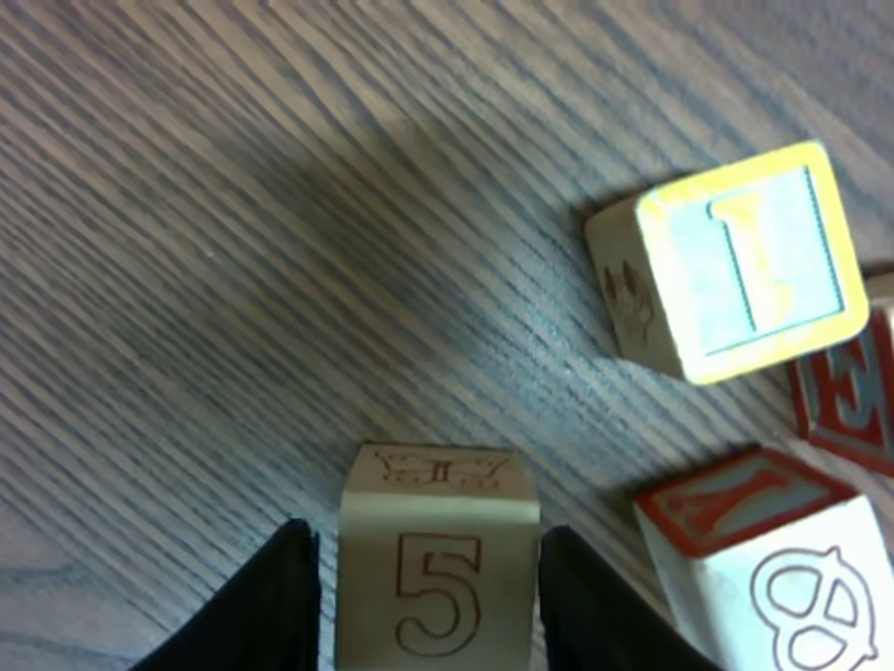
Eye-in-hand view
Seen in this image, does the yellow-framed cube seen at column 749, row 261 lie left or right of the gripper? Format: JSON Answer: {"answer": "right"}
Which side of the pretzel cube seen at column 786, row 578 are the jaws on in the picture, left or right? Format: JSON Answer: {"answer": "left"}
which way vertically in the image should the gripper go to move toward the yellow-framed cube seen at column 749, row 261, down or up? Format: JSON Answer: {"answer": "up"}
